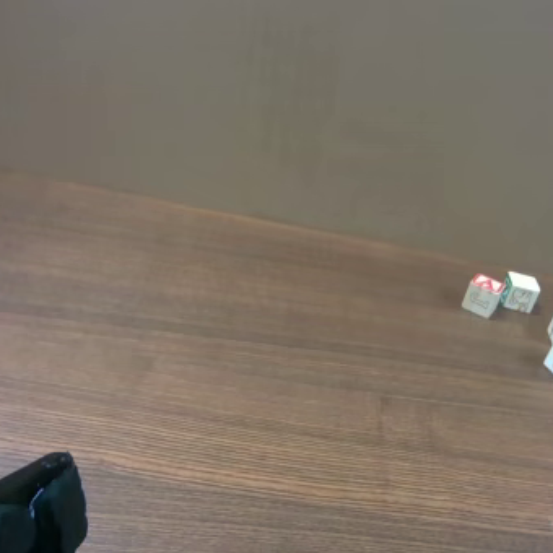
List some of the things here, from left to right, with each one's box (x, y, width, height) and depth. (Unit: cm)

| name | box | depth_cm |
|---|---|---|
| white letter cube | [462, 273, 42, 46] | 51.8 |
| white letter cube | [501, 272, 39, 42] | 54.1 |

